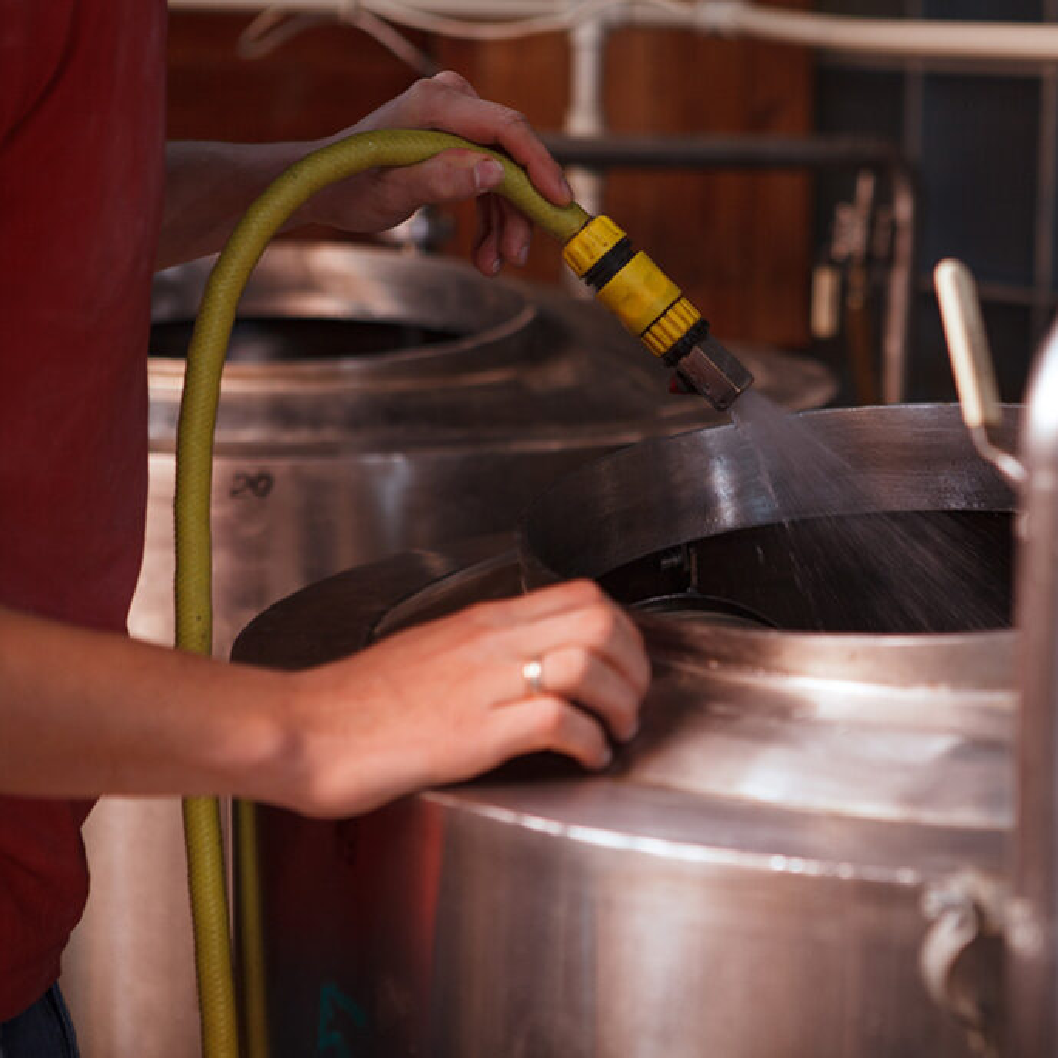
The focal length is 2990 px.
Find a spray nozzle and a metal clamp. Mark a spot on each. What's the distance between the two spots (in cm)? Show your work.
Spray nozzle: at (655, 311), depth ≈ 159.8 cm
Metal clamp: at (966, 952), depth ≈ 126.5 cm
Difference in the image plane ≈ 32.8 cm
Depth difference = 159.8 − 126.5 = 33.3 cm
Distance = √(difference in the image plane² + depth difference²) = √(32.8² + 33.3²) = 46.7 cm
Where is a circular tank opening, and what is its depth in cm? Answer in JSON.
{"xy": [854, 573], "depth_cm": 178.6}
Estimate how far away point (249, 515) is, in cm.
202.0
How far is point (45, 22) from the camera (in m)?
1.424
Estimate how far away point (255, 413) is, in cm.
210.2
